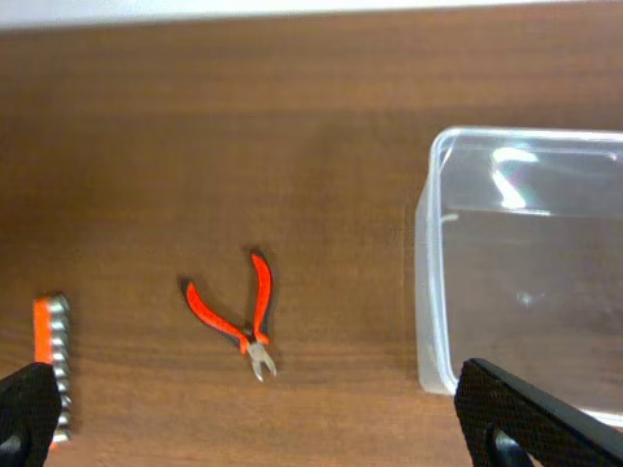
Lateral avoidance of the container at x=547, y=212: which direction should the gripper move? left
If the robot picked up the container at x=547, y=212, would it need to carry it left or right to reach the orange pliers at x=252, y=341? left
